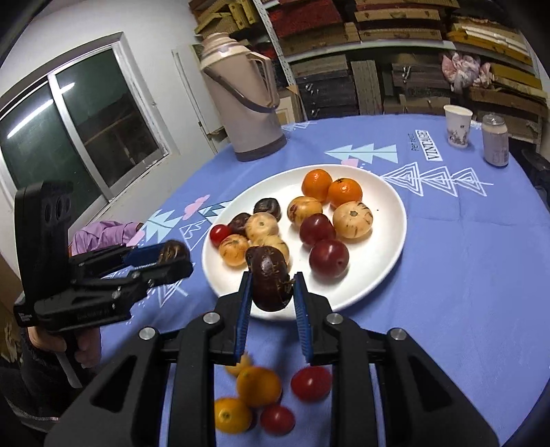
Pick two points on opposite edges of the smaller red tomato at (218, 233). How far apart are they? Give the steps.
Actual size ≈ 3.0 cm
Endpoints: (211, 241), (227, 225)
Size in pixels = √((227 − 211)² + (241 − 225)²) = 23 px
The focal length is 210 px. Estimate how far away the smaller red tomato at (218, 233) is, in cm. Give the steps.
Depth = focal length × actual size ÷ size in pixels = 210 × 3.0 ÷ 23 = 27.4 cm
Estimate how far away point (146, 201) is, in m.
1.230
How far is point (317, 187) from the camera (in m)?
0.280
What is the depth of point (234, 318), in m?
0.083
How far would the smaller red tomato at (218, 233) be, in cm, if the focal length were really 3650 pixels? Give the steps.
Depth = focal length × actual size ÷ size in pixels = 3650 × 3.0 ÷ 23 = 476.1 cm
